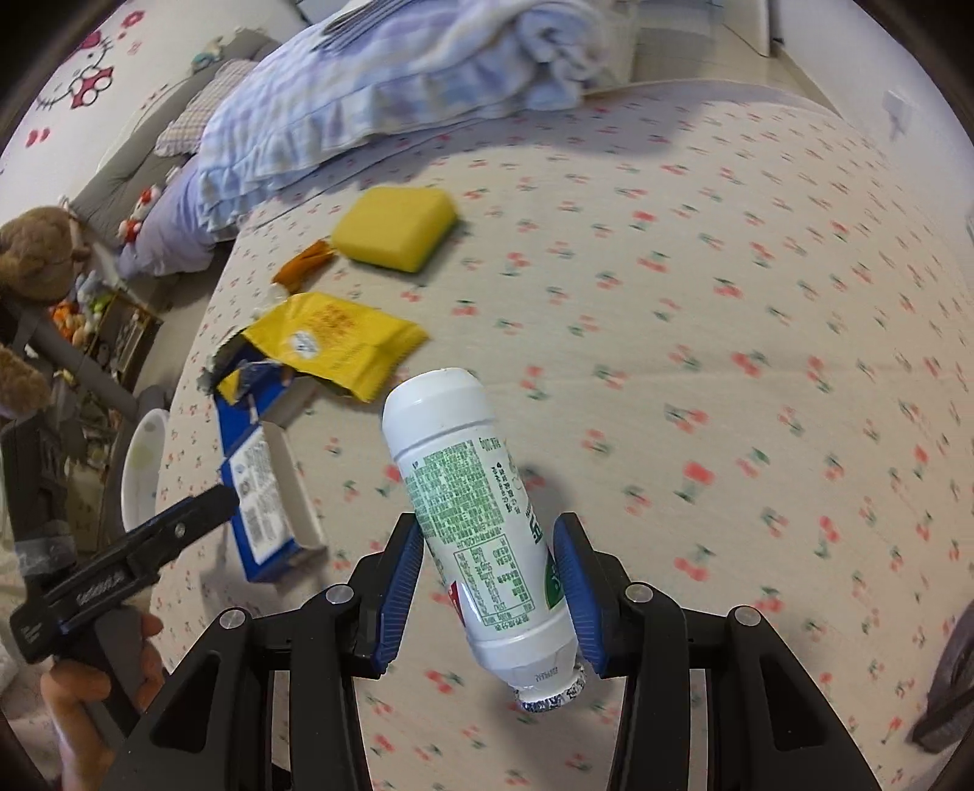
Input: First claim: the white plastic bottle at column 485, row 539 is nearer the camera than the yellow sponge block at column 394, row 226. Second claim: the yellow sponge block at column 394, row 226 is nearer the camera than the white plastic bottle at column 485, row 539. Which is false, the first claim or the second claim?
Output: The second claim
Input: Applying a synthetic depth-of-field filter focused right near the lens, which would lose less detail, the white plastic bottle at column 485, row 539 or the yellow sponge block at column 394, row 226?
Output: The white plastic bottle
